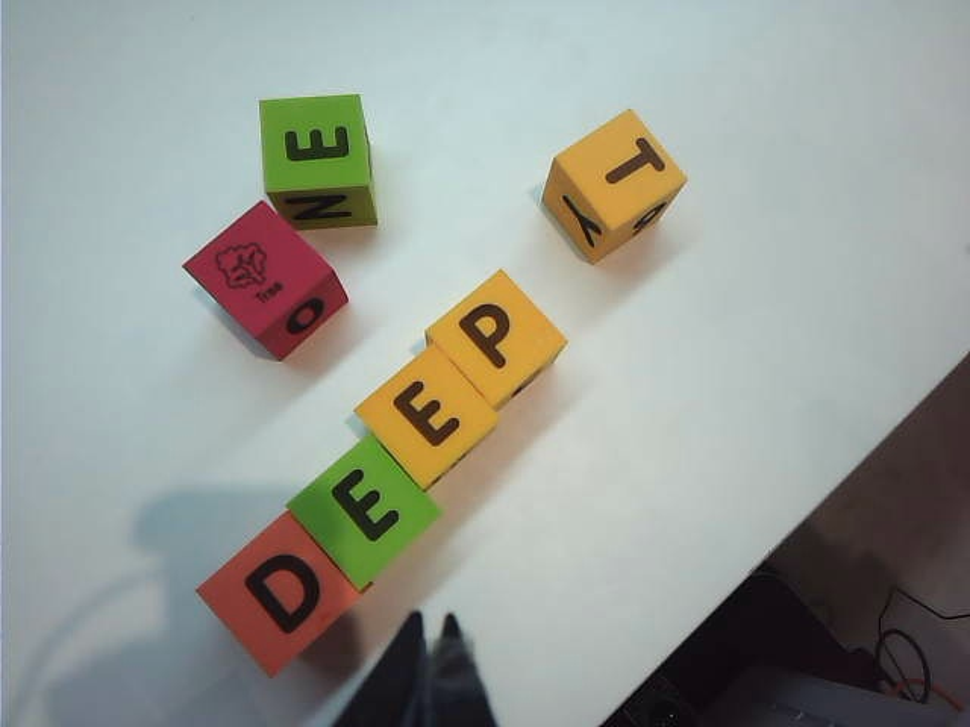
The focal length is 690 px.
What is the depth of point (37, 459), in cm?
35.5
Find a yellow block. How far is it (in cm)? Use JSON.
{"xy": [496, 336], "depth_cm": 33.4}
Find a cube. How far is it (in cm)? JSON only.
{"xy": [611, 185], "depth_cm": 35.4}
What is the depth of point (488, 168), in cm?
40.6
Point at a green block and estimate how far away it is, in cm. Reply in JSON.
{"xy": [361, 508], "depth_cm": 31.3}
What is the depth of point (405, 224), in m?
0.395
